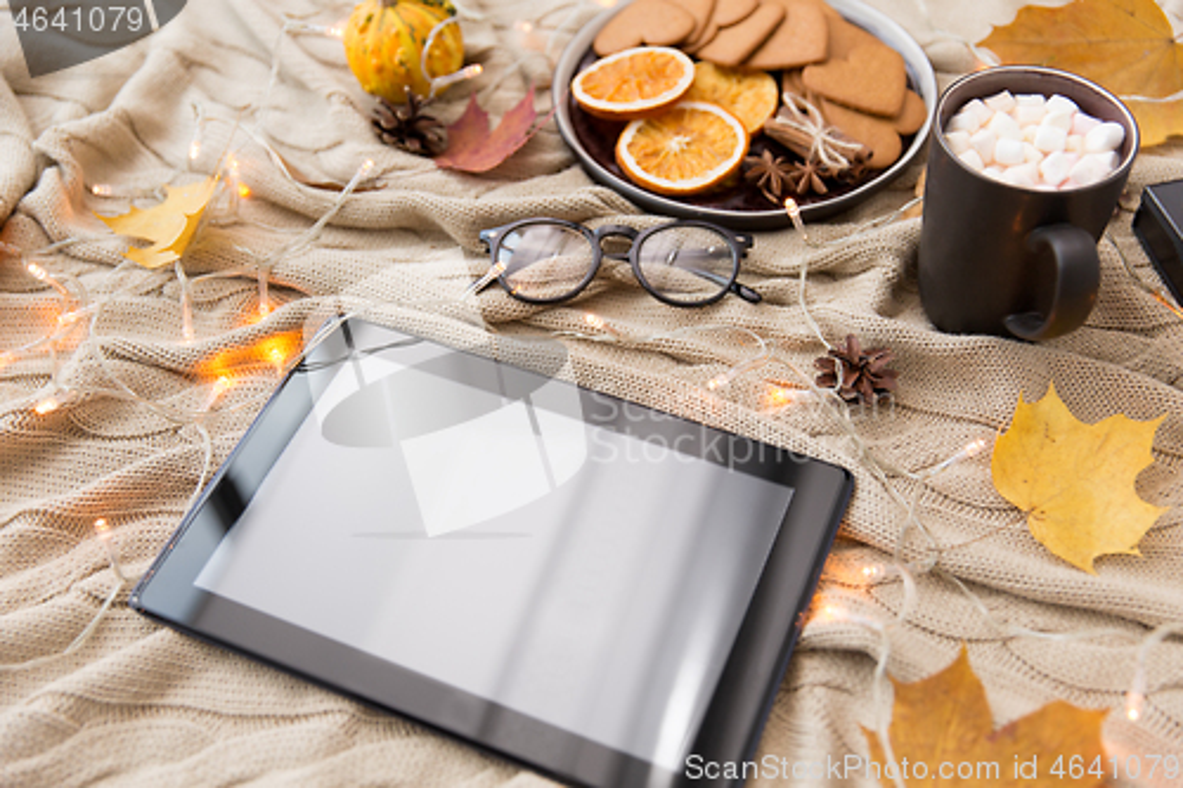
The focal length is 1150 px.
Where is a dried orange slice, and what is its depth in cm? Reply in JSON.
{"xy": [682, 147], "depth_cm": 60.9}
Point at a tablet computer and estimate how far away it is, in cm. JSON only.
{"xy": [507, 562], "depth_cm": 50.1}
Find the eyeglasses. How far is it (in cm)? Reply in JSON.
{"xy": [647, 252], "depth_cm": 59.8}
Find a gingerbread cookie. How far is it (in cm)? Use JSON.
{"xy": [862, 79], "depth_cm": 61.5}
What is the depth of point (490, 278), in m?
0.60
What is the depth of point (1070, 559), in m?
0.50
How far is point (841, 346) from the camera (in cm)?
56.5
